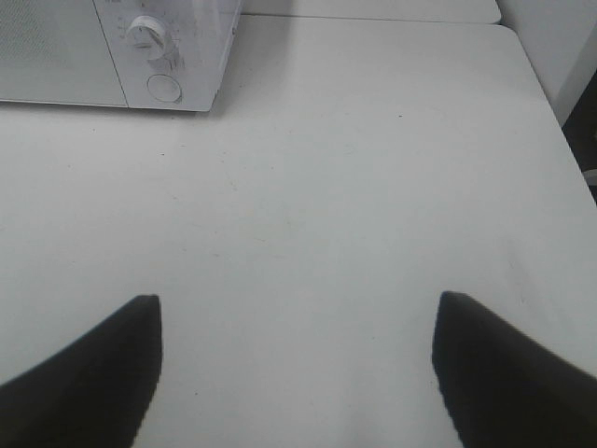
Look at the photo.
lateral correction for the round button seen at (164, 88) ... left: 134 mm
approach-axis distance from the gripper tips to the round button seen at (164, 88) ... 415 mm
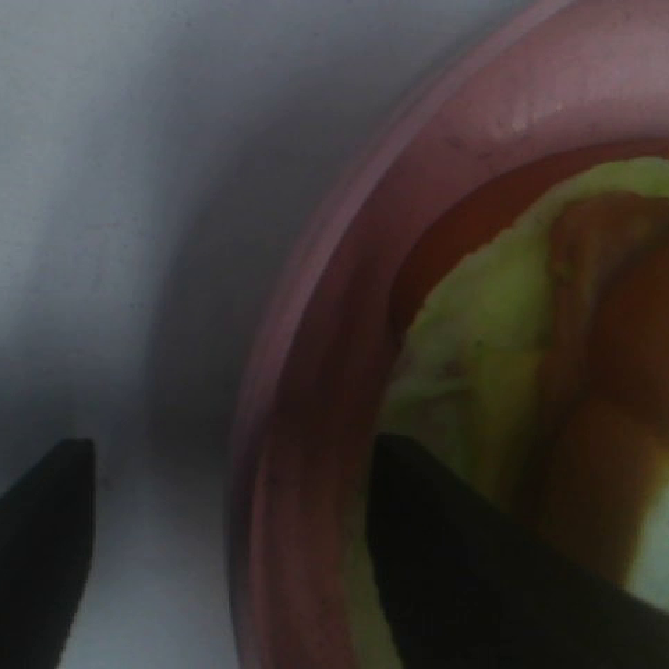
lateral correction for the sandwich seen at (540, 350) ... right: 53 mm
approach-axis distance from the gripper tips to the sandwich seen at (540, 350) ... 9 mm
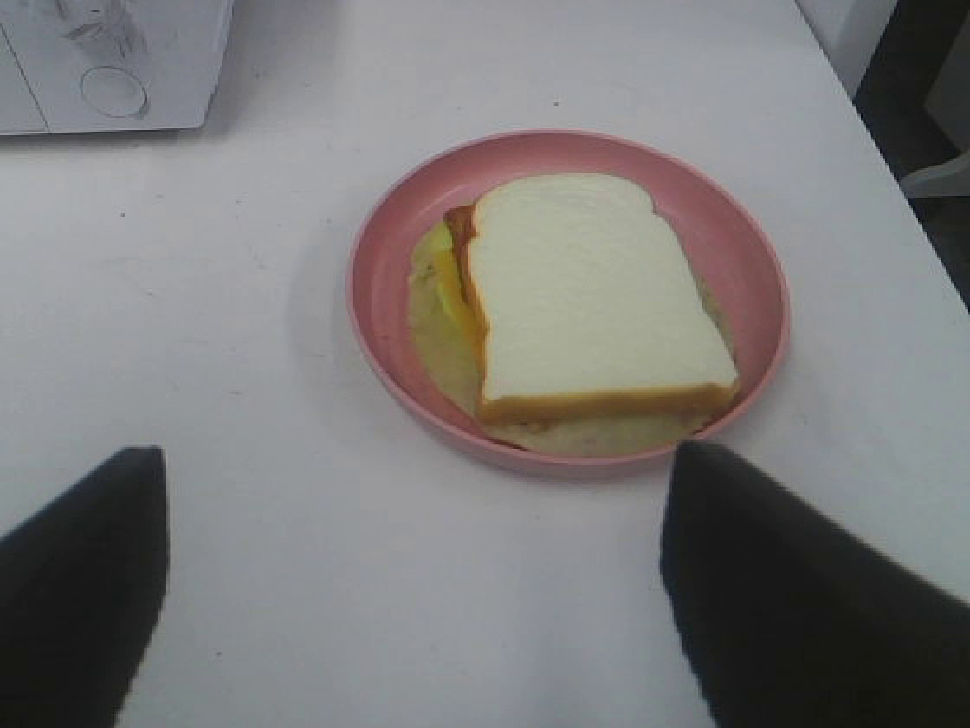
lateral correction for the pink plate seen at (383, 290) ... left: 10 mm
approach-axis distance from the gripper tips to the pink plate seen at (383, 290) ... 310 mm
